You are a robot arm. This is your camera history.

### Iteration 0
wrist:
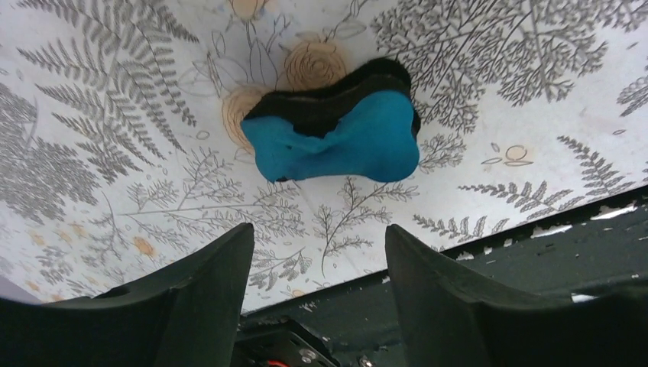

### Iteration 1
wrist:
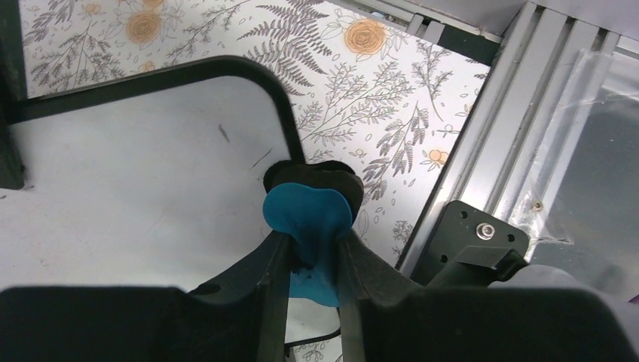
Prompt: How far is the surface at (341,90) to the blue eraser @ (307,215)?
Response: 213 mm

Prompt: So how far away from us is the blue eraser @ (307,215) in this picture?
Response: 118 mm

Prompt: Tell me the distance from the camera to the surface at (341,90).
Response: 305 mm

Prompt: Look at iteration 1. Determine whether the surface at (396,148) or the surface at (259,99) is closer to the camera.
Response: the surface at (259,99)

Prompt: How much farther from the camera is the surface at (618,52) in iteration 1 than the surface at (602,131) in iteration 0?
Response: 176 mm

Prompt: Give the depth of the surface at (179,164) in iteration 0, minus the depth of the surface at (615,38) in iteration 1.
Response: -105 mm

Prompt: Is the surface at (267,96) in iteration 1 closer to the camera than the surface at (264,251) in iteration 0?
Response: yep

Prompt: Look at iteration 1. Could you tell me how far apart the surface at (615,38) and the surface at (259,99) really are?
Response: 360 mm

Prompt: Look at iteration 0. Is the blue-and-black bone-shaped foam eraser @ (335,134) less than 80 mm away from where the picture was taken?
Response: nope

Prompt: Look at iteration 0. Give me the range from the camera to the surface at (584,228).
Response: 144 mm

